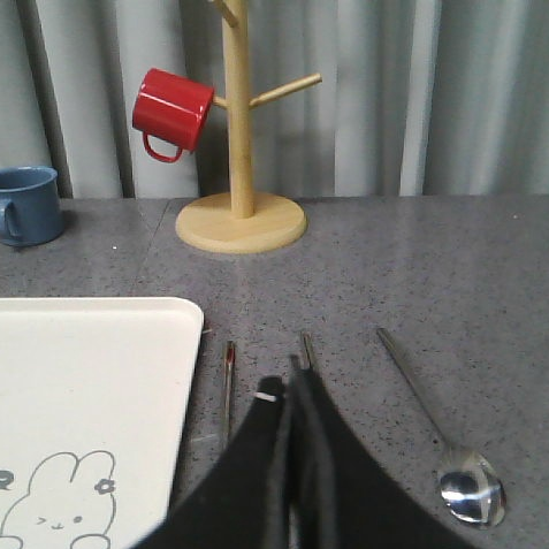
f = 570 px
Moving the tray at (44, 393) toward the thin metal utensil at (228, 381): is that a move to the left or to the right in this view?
right
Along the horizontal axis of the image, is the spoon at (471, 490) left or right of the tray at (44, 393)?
right
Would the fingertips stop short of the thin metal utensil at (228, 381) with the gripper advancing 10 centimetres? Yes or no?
yes
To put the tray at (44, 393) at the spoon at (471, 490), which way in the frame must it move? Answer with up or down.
down
